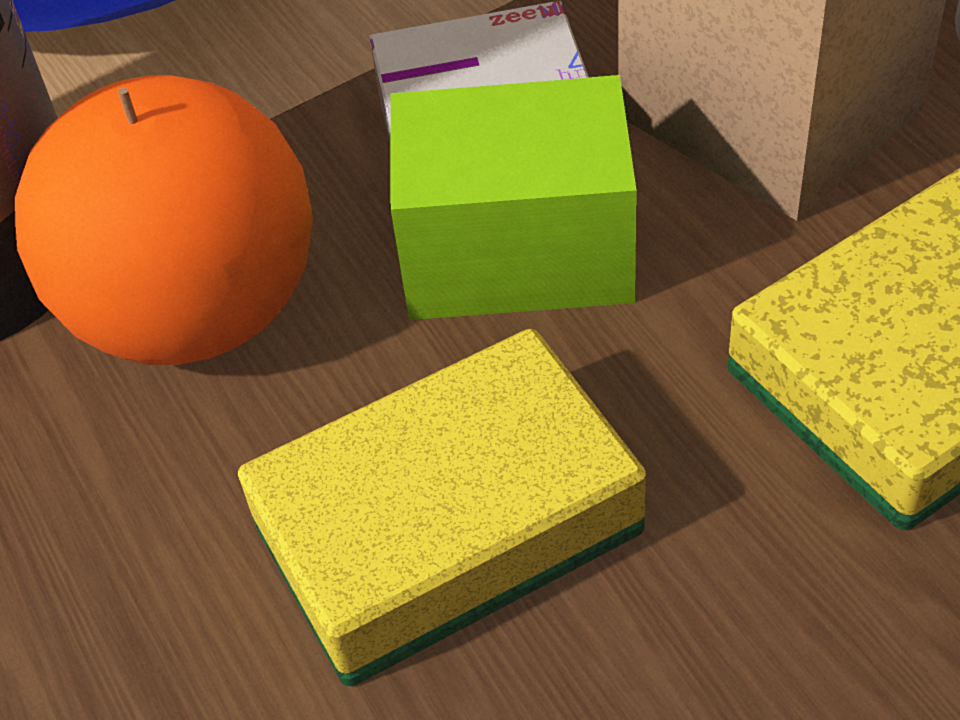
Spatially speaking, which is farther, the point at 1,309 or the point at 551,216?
the point at 1,309

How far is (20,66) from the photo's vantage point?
41.1 cm

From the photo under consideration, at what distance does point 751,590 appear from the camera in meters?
0.377

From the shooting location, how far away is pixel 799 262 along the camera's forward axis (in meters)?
0.443

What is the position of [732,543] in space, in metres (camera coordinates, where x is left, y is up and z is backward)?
(-0.064, -0.047, -0.386)

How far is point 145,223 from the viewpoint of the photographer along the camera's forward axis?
1.250 feet

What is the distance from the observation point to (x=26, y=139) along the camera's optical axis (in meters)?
0.418

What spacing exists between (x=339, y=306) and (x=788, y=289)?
0.130m

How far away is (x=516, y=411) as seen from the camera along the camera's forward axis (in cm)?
38.2

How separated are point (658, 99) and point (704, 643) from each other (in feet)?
0.582

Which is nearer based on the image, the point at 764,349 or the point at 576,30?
the point at 764,349

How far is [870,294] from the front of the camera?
0.400 metres

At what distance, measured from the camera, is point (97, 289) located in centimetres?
38.7

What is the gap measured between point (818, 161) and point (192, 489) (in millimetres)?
201

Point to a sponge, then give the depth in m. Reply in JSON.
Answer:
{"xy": [443, 503], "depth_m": 0.366}

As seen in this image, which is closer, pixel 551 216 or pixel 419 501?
pixel 419 501

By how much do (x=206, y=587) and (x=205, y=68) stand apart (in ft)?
0.669

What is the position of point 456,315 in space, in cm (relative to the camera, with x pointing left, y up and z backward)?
(0.7, 1.3, -43.9)
